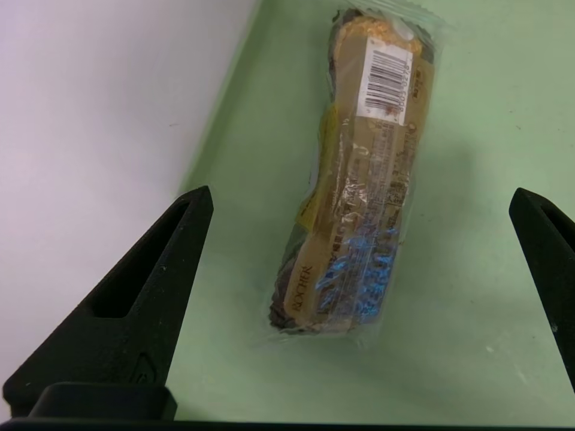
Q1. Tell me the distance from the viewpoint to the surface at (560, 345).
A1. about 8.4 cm

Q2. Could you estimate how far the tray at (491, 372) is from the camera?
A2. about 15.1 cm

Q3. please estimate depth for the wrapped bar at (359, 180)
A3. about 12.3 cm

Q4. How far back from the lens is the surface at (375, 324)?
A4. about 16.0 cm

